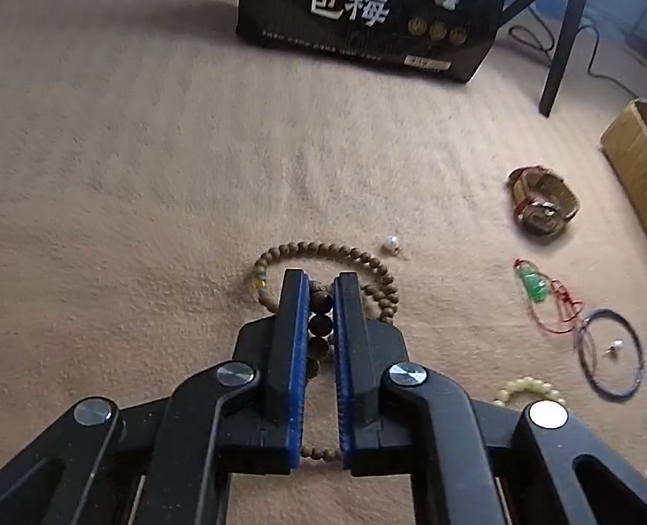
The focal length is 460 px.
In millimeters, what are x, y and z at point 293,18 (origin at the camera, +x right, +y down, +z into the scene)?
(-25, -204, 343)

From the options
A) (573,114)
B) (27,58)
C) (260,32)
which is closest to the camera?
(27,58)

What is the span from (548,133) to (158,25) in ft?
1.272

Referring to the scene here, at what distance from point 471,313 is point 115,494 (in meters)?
0.249

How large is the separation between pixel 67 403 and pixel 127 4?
0.355 m

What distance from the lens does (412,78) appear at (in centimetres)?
39.2

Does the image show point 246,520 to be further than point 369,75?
No

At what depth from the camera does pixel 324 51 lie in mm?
380

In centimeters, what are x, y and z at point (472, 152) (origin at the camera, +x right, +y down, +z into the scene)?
(12.4, -8.8, 35.5)

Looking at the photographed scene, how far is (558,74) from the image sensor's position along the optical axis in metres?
0.407

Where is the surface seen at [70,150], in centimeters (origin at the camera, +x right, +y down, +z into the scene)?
(-16.7, -6.7, 26.0)

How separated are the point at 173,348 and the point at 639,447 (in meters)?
0.310

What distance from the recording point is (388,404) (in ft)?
0.252

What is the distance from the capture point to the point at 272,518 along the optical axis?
194 mm

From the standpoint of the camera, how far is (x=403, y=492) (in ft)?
0.701

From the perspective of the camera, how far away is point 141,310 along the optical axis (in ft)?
0.746

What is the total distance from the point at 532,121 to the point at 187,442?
0.445 metres

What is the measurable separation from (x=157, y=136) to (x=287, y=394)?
0.258 meters

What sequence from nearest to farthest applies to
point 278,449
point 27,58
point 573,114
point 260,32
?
point 278,449, point 27,58, point 260,32, point 573,114

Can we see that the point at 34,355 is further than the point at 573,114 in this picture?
No

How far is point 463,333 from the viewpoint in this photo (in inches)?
10.52

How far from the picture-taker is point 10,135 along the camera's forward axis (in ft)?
0.824

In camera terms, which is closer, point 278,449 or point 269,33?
point 278,449
